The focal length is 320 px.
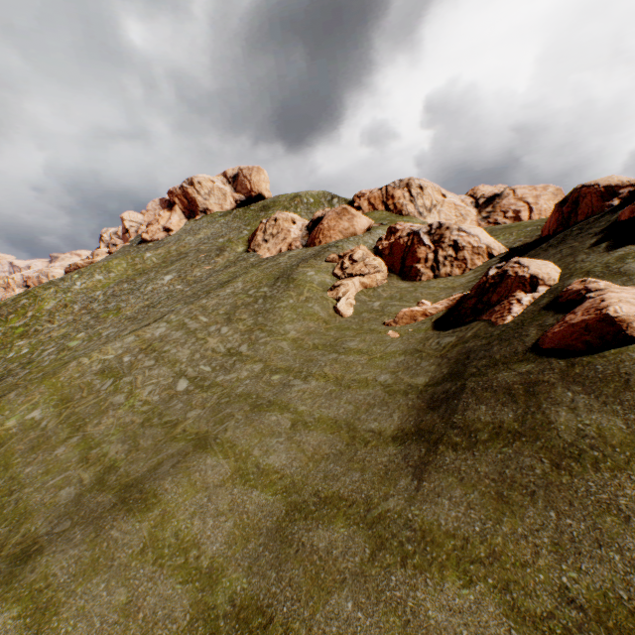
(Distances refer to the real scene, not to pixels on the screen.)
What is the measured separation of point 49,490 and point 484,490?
17239 mm

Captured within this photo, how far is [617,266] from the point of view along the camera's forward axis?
12.8 meters

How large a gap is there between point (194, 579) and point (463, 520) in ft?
22.7

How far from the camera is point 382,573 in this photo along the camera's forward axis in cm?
683

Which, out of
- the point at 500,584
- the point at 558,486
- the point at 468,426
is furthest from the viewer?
the point at 468,426

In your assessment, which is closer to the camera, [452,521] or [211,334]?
[452,521]

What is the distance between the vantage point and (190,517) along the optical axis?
10.0 meters

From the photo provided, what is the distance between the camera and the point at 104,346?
26.5 metres

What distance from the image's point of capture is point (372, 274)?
30484 mm

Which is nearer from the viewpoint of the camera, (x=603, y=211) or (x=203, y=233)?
(x=603, y=211)

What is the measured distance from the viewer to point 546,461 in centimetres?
742

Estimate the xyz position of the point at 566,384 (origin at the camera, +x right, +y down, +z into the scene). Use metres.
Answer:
(6.95, 1.87, 8.88)

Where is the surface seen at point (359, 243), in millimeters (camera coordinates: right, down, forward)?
(5312, -9312, 40000)

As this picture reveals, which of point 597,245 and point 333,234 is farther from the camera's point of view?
point 333,234

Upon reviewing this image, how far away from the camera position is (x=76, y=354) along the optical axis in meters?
30.5

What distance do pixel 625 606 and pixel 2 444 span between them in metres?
26.4

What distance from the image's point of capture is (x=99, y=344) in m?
31.3

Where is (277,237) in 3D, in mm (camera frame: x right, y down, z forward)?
(-6474, -12869, 51156)

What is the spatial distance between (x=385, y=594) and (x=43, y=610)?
8803mm

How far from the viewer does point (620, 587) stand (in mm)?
5359

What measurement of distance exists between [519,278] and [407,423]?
387 inches

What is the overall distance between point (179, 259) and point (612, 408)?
5922 cm

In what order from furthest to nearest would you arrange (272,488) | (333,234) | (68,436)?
1. (333,234)
2. (68,436)
3. (272,488)
